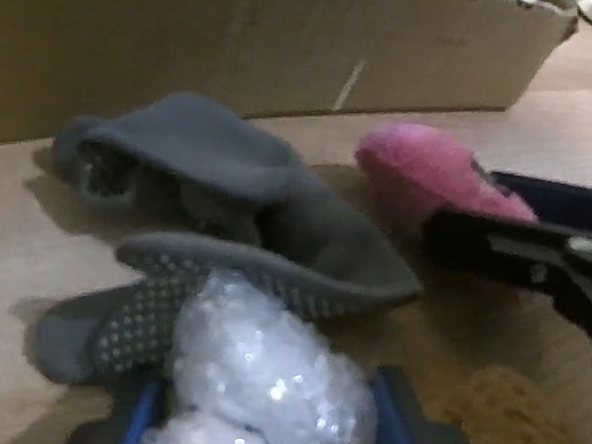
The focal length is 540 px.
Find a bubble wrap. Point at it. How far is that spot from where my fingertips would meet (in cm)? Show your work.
Where the fingertips would meet: at (261, 386), depth ~ 13.1 cm
Bubble wrap: at (254, 365), depth ~ 10.3 cm
Ahead = object depth - fingertip depth = 10.3 - 13.1 = -2.8 cm
Right of the fingertips ~ -0.1 cm
Down from the fingertips ~ -1.2 cm
Straight-line distance = sqrt(ahead**2 + right**2 + down**2) = sqrt((-2.8)**2 + (-0.1)**2 + (-1.2)**2) = 3.0 cm
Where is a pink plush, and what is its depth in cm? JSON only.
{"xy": [421, 169], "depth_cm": 15.7}
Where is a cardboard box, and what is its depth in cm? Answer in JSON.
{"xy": [254, 18], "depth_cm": 15.4}
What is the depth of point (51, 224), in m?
0.154
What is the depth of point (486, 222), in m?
0.139
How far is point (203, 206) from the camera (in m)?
0.143
